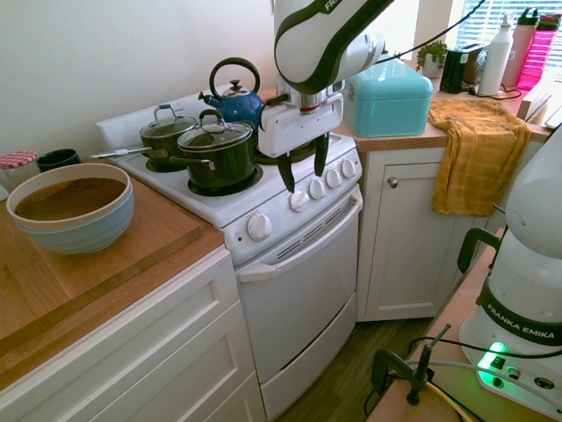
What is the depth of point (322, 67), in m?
0.43
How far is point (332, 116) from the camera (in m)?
0.68
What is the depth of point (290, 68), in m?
0.45
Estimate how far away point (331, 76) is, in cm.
45.1
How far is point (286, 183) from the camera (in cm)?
69.1
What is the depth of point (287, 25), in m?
0.44
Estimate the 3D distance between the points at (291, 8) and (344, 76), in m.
0.14
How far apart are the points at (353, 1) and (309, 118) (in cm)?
26.6
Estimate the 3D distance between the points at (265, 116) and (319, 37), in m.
0.18
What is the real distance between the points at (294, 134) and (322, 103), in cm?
8.2
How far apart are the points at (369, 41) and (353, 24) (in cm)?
10.3
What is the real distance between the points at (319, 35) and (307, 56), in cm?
2.7
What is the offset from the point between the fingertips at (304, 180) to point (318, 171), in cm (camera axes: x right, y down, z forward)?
3.1, -2.0, 1.7
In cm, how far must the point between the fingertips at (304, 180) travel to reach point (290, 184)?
5.4
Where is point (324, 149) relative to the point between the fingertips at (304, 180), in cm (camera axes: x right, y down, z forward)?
4.0, -6.4, -1.3
